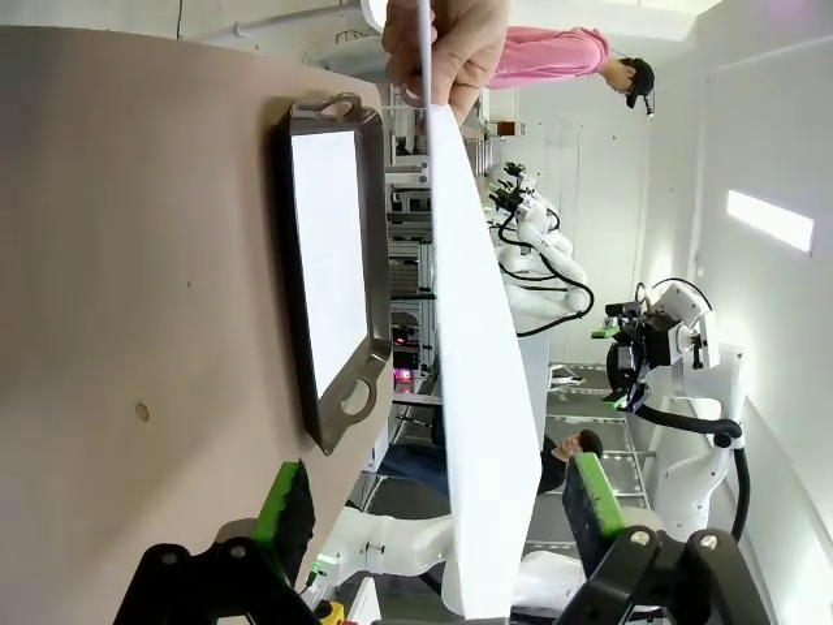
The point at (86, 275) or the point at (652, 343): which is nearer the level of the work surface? point at (86, 275)
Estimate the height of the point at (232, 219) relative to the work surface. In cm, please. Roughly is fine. 0
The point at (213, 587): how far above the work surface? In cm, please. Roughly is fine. 17
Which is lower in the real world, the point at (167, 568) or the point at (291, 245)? point at (291, 245)
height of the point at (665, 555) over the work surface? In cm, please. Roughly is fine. 27
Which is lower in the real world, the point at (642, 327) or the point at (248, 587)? point at (248, 587)
